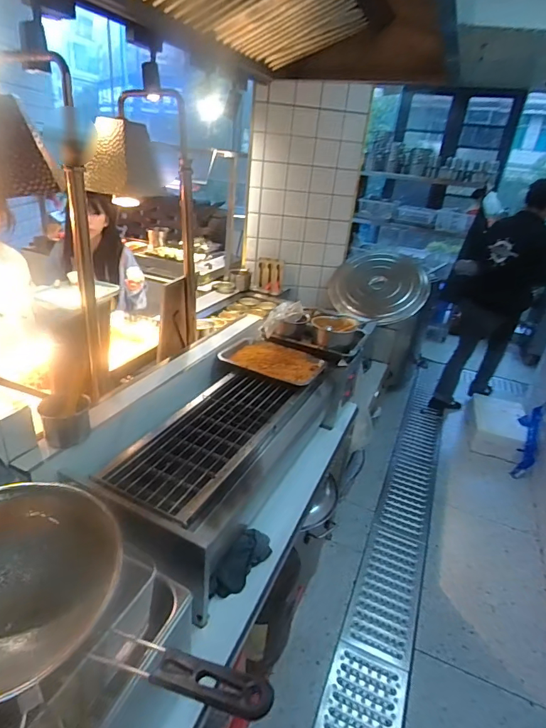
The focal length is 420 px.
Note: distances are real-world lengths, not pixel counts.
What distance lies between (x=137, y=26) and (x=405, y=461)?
90.28 inches

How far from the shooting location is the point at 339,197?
2306 millimetres

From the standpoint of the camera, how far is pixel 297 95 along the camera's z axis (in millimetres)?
1999

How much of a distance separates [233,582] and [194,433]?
0.33 metres

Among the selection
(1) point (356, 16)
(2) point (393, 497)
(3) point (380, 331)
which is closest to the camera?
(1) point (356, 16)

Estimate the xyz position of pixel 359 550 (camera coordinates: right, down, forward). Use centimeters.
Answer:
(38.1, 81.8, 183.8)

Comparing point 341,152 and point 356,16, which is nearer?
point 356,16

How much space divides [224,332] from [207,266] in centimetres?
132.7

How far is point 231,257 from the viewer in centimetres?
253.4

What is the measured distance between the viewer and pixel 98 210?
5.622ft

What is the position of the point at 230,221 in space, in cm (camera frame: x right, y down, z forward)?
(-24.6, -81.5, 240.1)

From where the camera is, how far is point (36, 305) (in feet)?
5.22

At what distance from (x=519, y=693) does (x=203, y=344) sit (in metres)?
1.57

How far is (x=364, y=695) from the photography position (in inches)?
53.47

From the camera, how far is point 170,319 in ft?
4.47

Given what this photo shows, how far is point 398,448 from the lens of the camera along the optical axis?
2.54 meters

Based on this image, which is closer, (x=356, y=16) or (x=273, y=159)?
(x=356, y=16)

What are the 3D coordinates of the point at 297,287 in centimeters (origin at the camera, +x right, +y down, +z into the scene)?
(15.2, -47.8, 262.4)

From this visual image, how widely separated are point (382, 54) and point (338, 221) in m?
0.82

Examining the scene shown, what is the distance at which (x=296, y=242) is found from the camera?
250.5 centimetres

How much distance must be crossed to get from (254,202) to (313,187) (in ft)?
1.13

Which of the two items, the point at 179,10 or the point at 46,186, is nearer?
the point at 46,186

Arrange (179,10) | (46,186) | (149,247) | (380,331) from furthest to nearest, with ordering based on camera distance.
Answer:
(149,247)
(380,331)
(179,10)
(46,186)
